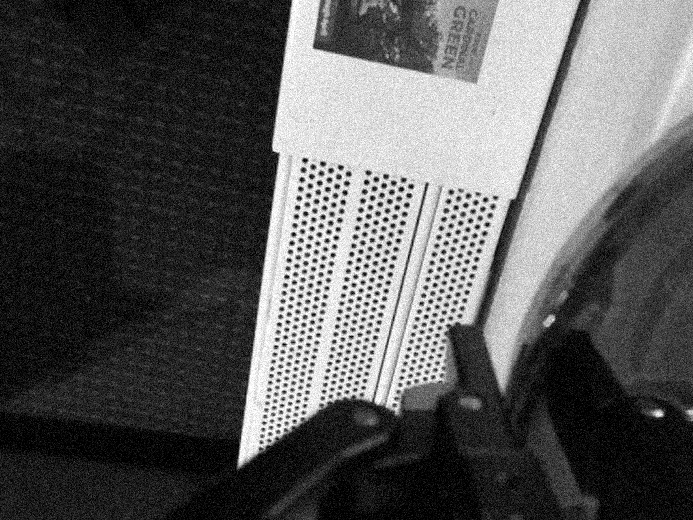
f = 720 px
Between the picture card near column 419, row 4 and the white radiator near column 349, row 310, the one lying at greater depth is the white radiator.
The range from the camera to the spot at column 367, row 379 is 42.3 centimeters.
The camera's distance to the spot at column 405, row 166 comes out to 35.8 centimeters.
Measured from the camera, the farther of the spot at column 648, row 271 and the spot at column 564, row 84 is the spot at column 564, row 84.
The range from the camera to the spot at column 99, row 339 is 120.7 centimeters.
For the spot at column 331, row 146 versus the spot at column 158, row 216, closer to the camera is the spot at column 331, row 146.
